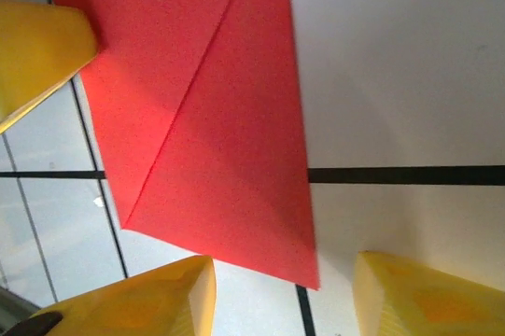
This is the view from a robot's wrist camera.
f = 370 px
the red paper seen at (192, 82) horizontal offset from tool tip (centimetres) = left: 2.7
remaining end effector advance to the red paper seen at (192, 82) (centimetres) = 3.9
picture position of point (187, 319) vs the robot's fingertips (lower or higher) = lower
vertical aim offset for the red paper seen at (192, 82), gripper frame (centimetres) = up: 3.8
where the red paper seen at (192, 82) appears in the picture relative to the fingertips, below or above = above
